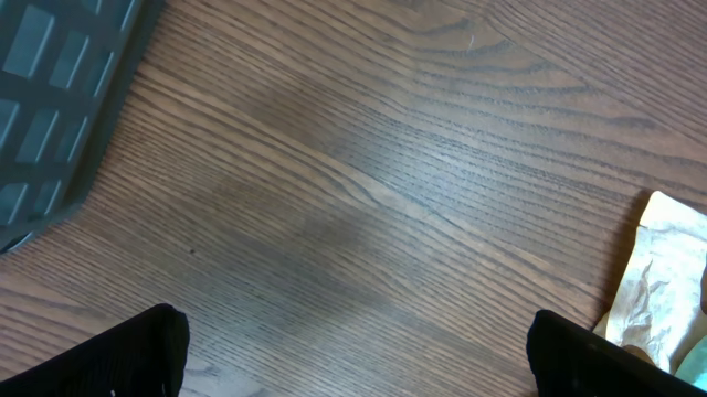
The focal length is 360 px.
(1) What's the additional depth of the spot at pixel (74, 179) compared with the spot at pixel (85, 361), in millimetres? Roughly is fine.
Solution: approx. 137 millimeters
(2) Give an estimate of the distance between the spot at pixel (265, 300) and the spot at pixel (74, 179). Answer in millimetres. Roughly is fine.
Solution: approx. 133 millimeters
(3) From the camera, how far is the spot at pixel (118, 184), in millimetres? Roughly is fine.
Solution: approx. 232 millimeters
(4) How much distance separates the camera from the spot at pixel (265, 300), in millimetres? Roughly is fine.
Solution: approx. 241 millimeters
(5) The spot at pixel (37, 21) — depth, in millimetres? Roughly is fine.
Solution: approx. 133 millimeters
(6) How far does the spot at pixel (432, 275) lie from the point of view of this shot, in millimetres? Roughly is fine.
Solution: approx. 245 millimeters
